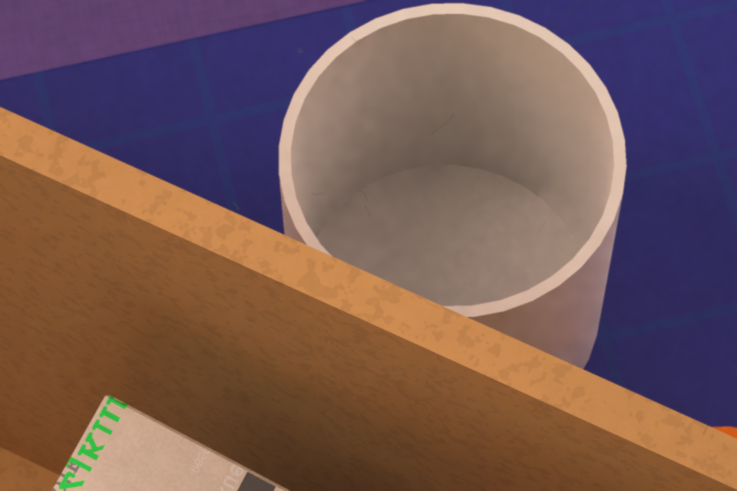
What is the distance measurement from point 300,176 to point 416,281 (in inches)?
2.56

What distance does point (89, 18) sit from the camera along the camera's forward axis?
1580 millimetres

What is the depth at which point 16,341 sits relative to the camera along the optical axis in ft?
2.175

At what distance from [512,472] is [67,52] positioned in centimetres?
102.5

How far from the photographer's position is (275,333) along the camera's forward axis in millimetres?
571

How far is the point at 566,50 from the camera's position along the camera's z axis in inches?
27.67

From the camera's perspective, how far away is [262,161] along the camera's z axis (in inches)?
31.35

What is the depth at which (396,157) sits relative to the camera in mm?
781

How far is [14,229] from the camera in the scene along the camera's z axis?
1.937 ft

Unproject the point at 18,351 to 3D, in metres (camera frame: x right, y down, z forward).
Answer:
(-0.084, 0.026, 0.670)

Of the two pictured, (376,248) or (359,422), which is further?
(376,248)

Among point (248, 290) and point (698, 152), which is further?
point (698, 152)

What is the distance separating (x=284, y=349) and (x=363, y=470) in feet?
0.190

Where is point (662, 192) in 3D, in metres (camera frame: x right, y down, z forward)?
(0.084, -0.015, 0.791)

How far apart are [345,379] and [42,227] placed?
7.1 cm

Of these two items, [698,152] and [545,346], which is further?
[698,152]

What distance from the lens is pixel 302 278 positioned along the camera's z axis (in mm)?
543
